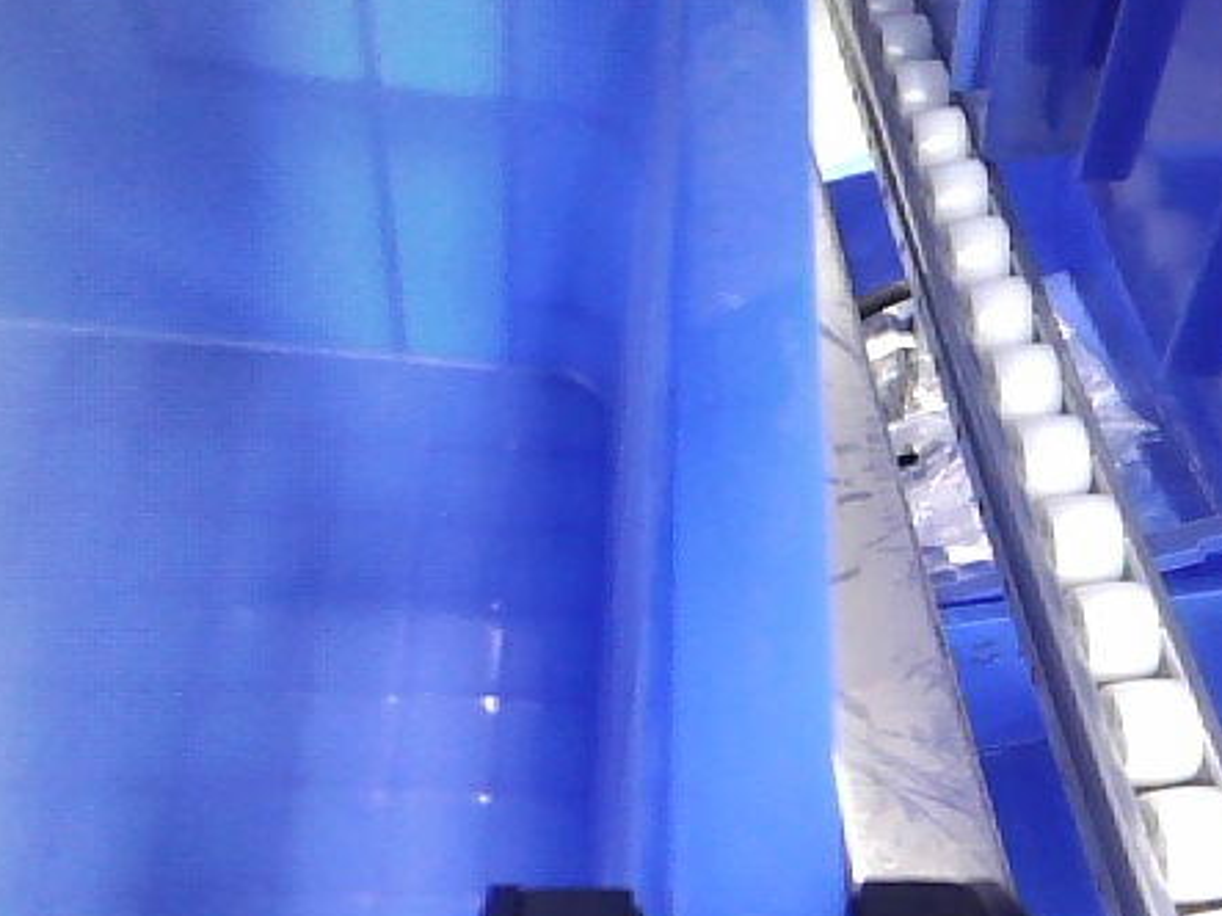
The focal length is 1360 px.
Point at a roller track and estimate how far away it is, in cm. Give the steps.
Pixel: (1090, 594)
Edges: (1028, 646), (1166, 591)
Span in the image = √((1166 - 1028)² + (646 - 591)²) = 149 px
Actual span ≈ 4.5 cm
Distance = focal length · actual span / span in the image = 1360 · 4.5 / 149 = 41.1 cm
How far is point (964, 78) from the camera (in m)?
0.569
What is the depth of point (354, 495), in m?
0.315
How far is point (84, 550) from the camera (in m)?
0.302
